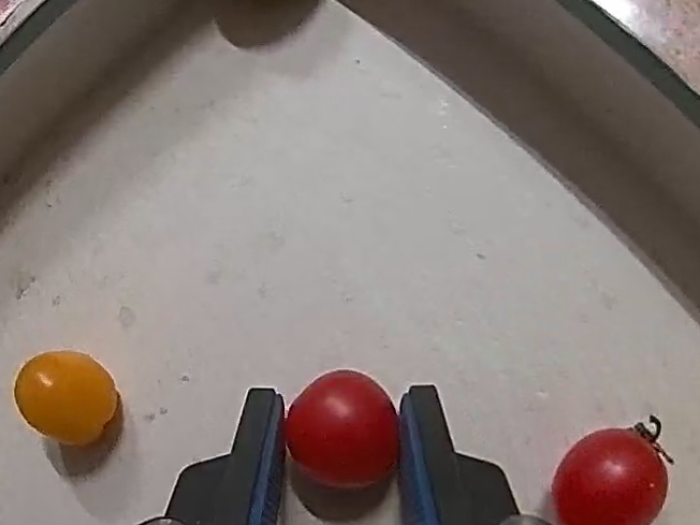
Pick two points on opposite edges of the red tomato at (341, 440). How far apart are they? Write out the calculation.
Actual size ~ 2.2 cm
Endpoints: (341, 369), (341, 491)
Apparent size = 491 - 369 = 122 px
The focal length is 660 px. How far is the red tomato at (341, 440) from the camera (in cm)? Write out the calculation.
Depth = focal length * actual size / apparent size = 660 * 2.2 / 122 = 11.9 cm
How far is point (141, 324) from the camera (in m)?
0.15
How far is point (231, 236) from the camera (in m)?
0.15
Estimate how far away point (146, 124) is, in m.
0.16
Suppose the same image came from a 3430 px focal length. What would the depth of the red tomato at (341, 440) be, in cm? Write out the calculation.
Depth = focal length * actual size / apparent size = 3430 * 2.2 / 122 = 61.9 cm
